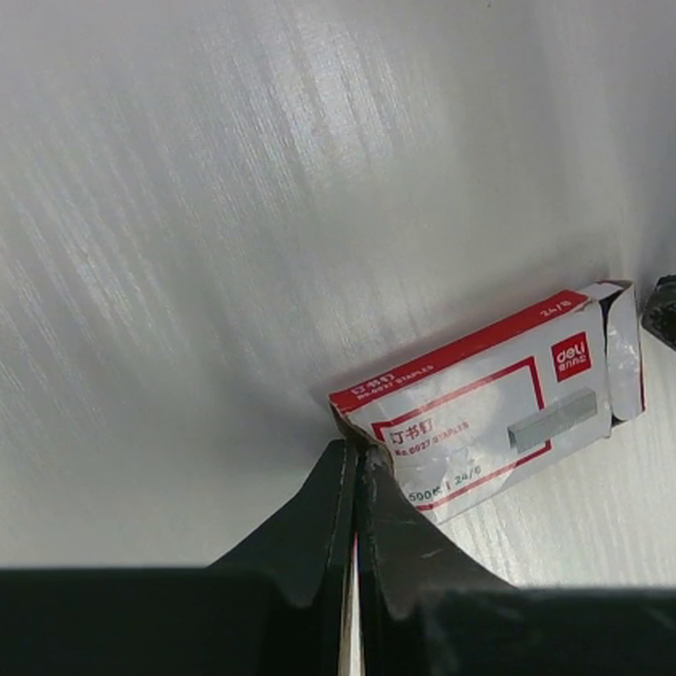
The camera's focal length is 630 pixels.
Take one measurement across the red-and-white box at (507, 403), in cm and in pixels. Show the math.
Physical span: about 3.8 cm
Opposite edges: (475, 331), (536, 468)
Apparent span = sqrt((536 - 475)^2 + (468 - 331)^2) = 150 px
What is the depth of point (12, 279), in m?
0.112
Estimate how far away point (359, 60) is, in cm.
12.1
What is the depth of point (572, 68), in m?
0.138
